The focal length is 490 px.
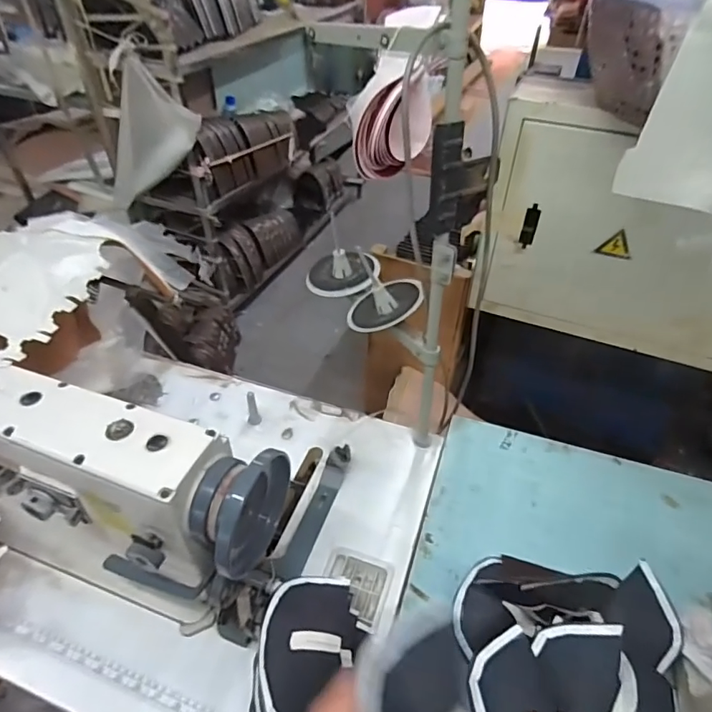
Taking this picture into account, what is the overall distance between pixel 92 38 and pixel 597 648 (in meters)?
1.81

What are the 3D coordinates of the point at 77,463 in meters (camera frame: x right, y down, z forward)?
(-0.283, 0.109, 0.495)

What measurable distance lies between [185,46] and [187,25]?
60 millimetres

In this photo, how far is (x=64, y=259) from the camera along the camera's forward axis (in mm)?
687

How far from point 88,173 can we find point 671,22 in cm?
201.2

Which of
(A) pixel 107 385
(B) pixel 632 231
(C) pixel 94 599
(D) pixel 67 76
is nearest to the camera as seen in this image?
(C) pixel 94 599

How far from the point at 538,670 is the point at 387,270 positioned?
855 mm

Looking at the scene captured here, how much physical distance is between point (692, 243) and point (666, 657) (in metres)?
0.44

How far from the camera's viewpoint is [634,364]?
113.1 cm

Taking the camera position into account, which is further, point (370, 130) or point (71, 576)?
point (71, 576)

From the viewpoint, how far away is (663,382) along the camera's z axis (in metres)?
1.10

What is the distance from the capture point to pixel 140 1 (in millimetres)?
1282

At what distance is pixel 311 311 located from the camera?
201.2 cm

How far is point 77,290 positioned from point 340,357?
1321 mm

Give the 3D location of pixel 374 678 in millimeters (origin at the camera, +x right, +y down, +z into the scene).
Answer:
(14, 237, 357)

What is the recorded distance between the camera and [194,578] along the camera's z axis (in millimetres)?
555

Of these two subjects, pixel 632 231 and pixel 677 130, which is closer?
pixel 677 130

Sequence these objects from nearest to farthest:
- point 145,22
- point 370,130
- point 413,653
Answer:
point 413,653, point 370,130, point 145,22

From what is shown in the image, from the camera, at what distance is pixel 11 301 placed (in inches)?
25.35

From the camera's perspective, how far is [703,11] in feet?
1.49

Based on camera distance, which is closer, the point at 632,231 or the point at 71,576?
the point at 71,576

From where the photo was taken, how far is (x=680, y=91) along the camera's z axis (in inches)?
18.80

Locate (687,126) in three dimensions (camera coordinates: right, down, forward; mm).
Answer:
(327, -226, 480)
